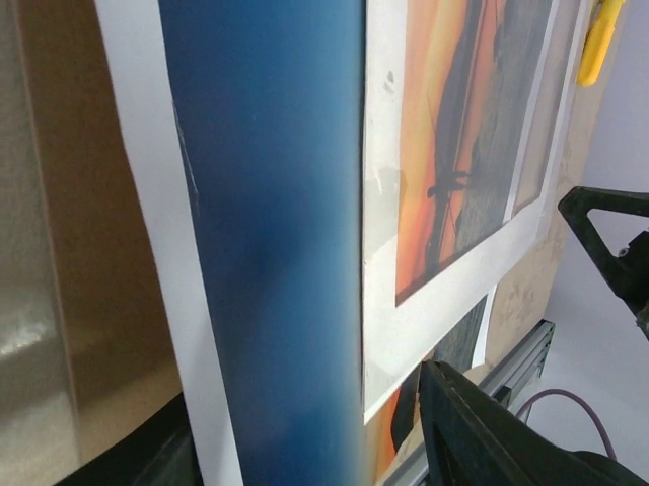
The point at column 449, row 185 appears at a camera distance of 20.6 cm.
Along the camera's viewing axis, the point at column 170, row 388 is 11.1 cm out.
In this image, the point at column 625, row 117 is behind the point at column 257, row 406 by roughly 39.6 cm.
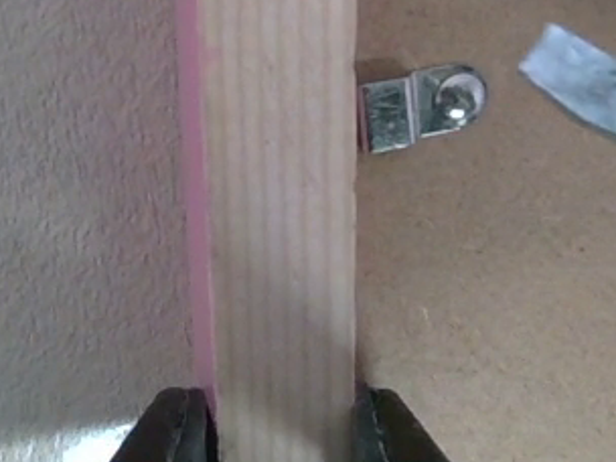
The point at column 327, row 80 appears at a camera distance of 7.1 cm.
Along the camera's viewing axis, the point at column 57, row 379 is 9.8 cm out.
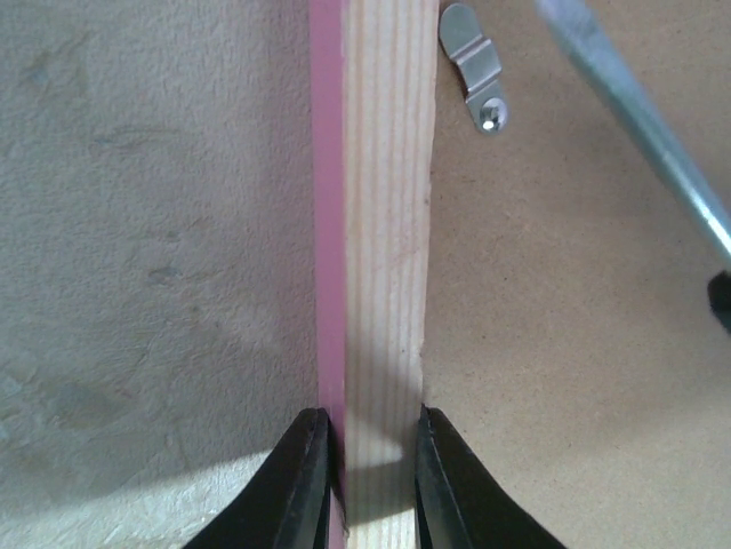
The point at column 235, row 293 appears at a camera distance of 8.6 cm.
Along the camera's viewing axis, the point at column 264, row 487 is 6.0 cm out.
